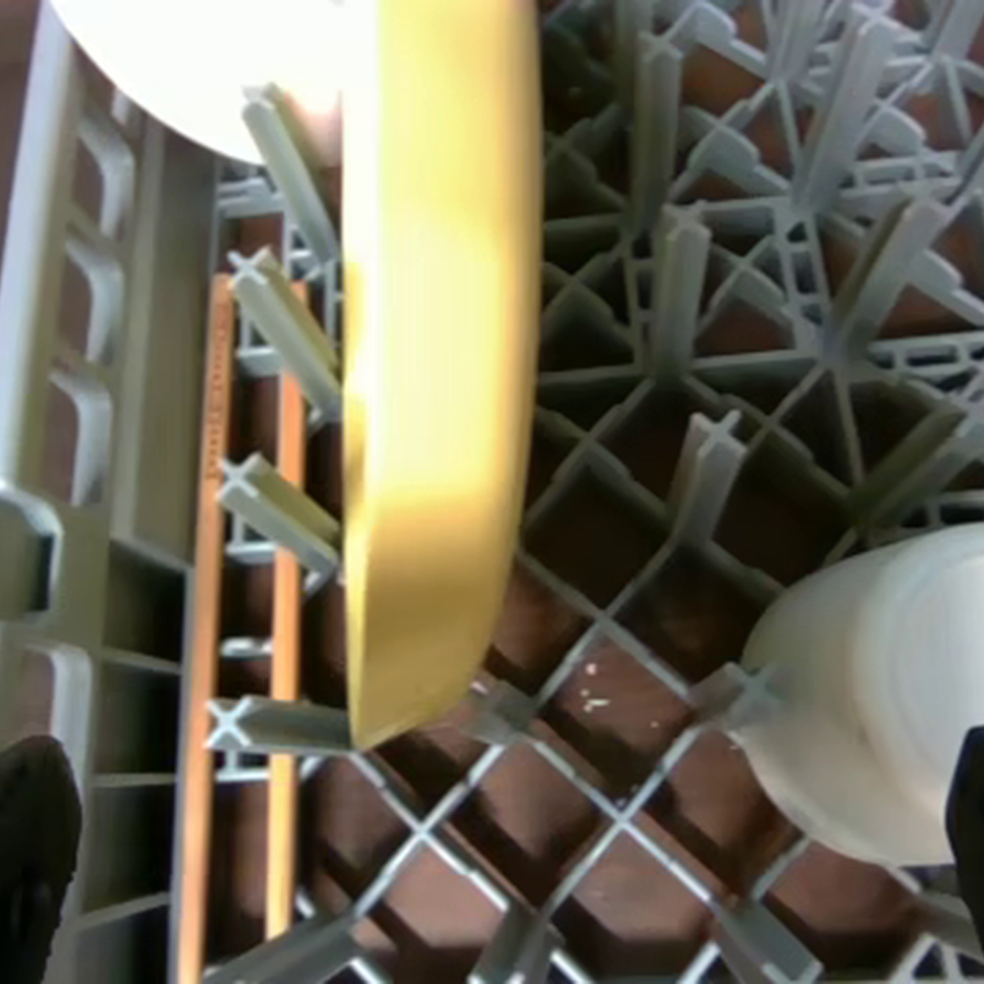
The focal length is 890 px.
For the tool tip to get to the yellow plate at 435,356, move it 0.7 centimeters left, 4.0 centimeters up and 3.5 centimeters forward.
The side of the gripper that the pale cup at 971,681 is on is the right.
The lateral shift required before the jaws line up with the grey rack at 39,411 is 10.8 centimeters left.
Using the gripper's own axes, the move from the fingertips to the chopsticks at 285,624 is 6.2 centimeters left, 7.4 centimeters down and 14.8 centimeters forward.
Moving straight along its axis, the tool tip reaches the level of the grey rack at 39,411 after 12.4 centimeters.
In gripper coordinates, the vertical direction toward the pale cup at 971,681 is down.
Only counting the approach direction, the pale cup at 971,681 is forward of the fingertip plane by 5.3 centimeters.
